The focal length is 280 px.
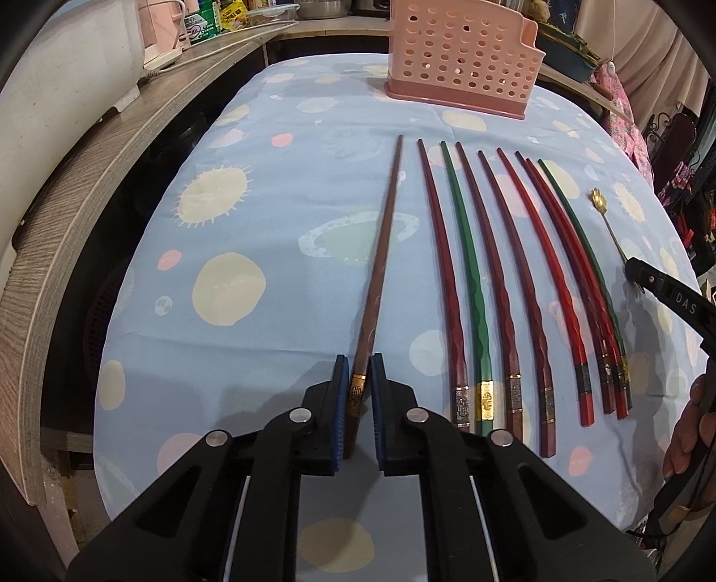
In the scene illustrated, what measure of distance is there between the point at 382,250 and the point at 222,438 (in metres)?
0.128

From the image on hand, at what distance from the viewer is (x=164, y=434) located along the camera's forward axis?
0.107 meters

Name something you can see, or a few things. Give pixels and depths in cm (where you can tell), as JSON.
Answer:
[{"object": "spoon", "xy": [603, 219]}, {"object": "brown chopstick", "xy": [381, 250], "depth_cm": 15.9}, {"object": "pink perforated utensil holder", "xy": [461, 58]}, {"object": "wooden counter", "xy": [112, 178]}, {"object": "white appliance", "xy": [58, 67]}]

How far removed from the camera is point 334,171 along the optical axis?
192 mm

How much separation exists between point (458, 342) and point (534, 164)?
0.210 meters

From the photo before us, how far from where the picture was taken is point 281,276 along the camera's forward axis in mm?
152

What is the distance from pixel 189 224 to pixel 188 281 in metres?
0.051

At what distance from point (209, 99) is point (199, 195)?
0.950 ft

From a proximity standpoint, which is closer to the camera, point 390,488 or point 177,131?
point 390,488

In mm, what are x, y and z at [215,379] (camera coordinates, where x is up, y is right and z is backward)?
(-47, -75, -124)

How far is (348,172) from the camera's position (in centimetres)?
19.2

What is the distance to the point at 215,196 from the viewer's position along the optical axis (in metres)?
0.183

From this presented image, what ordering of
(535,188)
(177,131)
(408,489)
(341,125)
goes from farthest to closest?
(177,131)
(341,125)
(535,188)
(408,489)

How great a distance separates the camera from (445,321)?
5.53 inches

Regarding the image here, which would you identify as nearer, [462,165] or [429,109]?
[462,165]

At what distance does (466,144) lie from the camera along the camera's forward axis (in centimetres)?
21.5

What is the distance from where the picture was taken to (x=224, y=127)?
0.235 metres

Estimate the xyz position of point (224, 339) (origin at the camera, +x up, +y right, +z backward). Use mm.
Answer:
(-26, -72, -134)
